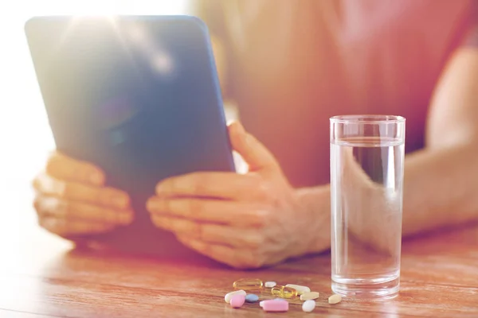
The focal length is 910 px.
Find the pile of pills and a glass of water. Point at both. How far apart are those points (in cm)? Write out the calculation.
Pile of pills: pixel (276, 292), depth ≈ 76.0 cm
Glass of water: pixel (366, 204), depth ≈ 73.9 cm
Gap across the image ≈ 10.4 cm
Depth gap = 76.0 - 73.9 = 2.1 cm
Total distance = √(gap across the image² + depth gap²) = √(10.4² + 2.1²) = 10.6 cm
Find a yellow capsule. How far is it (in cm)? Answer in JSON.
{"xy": [248, 284], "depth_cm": 77.9}
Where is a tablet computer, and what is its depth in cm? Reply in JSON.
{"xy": [133, 103], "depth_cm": 82.3}
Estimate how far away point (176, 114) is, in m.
0.809
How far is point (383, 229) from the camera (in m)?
0.742
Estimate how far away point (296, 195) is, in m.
0.868
